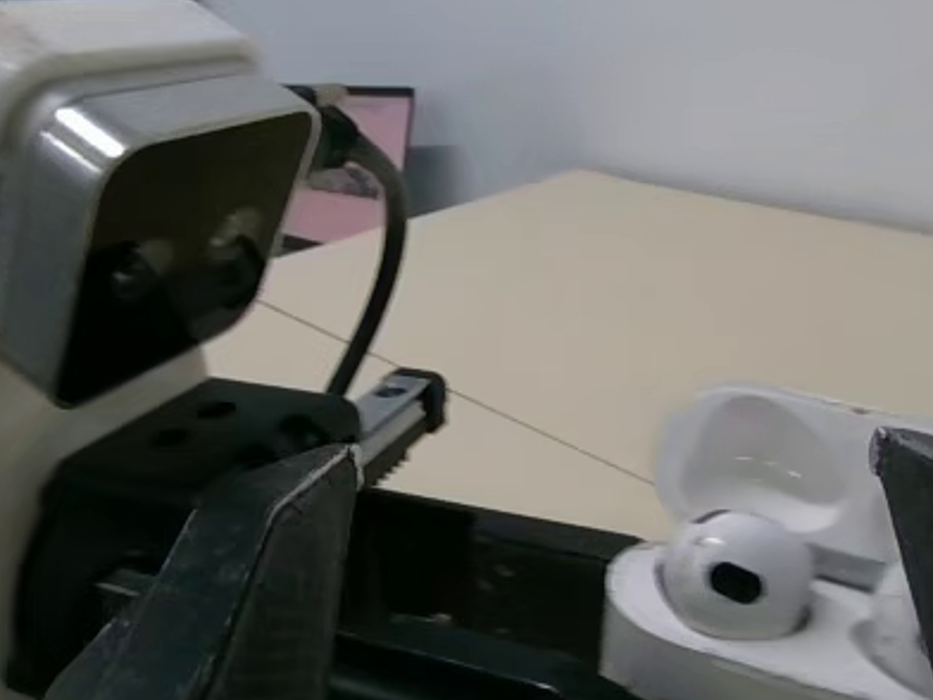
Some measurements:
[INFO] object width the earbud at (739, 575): 17 mm
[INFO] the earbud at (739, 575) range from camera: 105 mm
